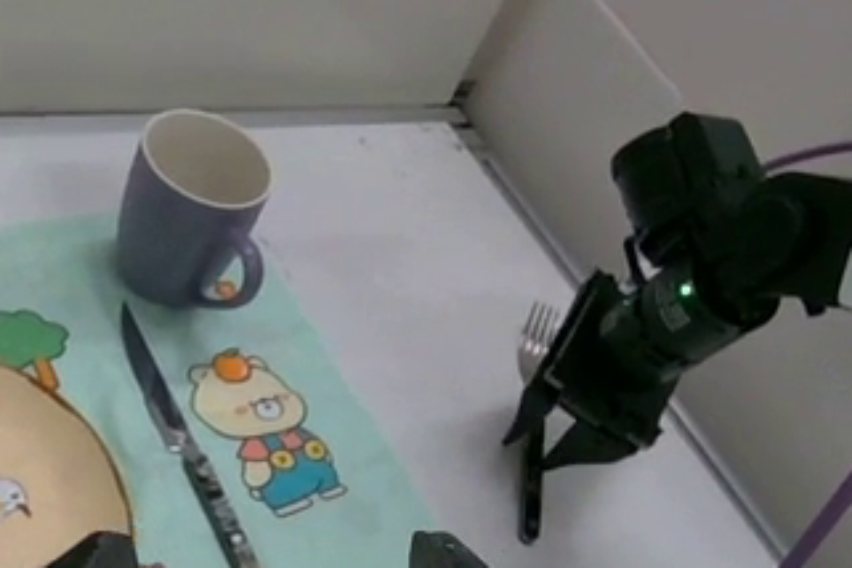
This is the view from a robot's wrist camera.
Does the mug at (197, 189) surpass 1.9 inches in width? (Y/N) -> Y
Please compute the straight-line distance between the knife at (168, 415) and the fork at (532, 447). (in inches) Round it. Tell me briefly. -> About 10 inches.
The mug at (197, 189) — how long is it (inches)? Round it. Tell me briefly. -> around 5 inches
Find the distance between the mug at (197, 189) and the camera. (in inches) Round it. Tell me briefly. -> Maybe 25 inches.
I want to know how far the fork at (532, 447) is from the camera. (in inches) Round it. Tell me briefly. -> Its depth is about 28 inches.
